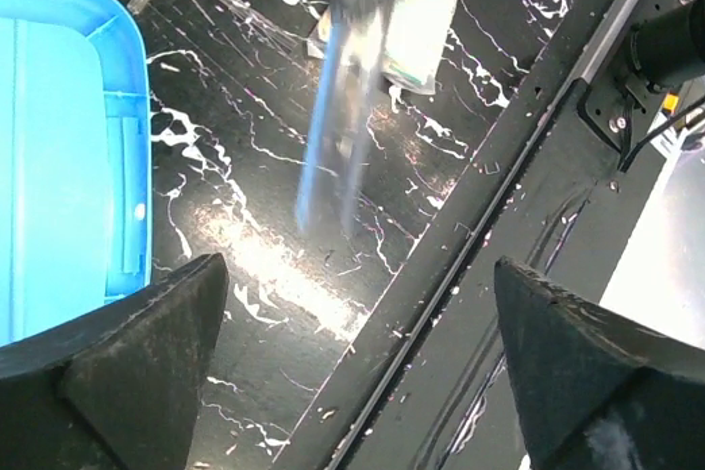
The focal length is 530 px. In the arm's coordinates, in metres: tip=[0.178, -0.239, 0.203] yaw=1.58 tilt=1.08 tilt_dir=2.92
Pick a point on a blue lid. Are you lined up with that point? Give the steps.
Blue lid: at (42, 162)
Spot straight below the gripper: (238, 279)
Error right in the image ≈ -0.109 m
Error up in the image ≈ 0.060 m
Image right, in the arm's axes = (cos(yaw), sin(yaw)) = (cos(1.58), sin(1.58)) = (-0.009, 1.000)
Image up, in the arm's axes = (-sin(yaw), cos(yaw)) = (-1.000, -0.009)
Move = error right · image right + error up · image up = -0.109 · (-0.009, 1.000) + 0.060 · (-1.000, -0.009) = (-0.059, -0.110) m
New position = tip + move = (0.178, -0.239) + (-0.059, -0.110) = (0.119, -0.349) m
Length of the move = √((-0.059)² + (-0.110)²) = 0.125 m
Lined up (within 0.02 m)? 0.125 ≥ 0.02, so no
